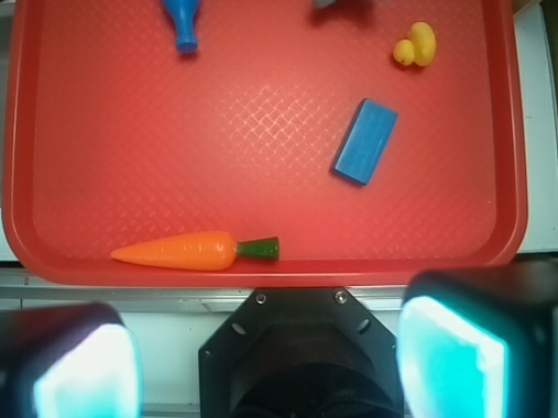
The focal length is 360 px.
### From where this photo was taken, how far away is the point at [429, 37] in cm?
27.8

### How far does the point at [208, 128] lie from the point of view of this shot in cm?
28.6

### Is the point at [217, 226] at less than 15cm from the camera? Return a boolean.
False

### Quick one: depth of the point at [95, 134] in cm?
28.1

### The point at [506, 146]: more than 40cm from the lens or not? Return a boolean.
False

